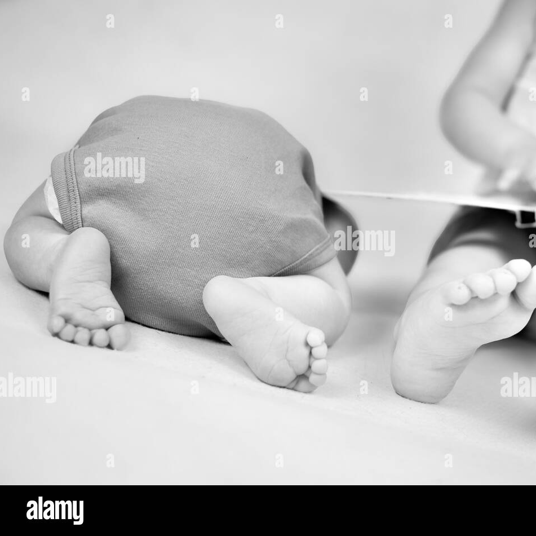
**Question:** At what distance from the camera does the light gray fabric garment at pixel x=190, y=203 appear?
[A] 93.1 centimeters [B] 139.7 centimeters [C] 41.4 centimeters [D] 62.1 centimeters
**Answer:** A

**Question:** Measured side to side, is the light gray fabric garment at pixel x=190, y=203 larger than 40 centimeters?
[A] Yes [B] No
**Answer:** B

